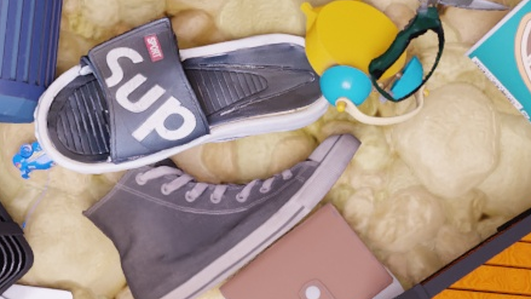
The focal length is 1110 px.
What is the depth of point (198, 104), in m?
0.875
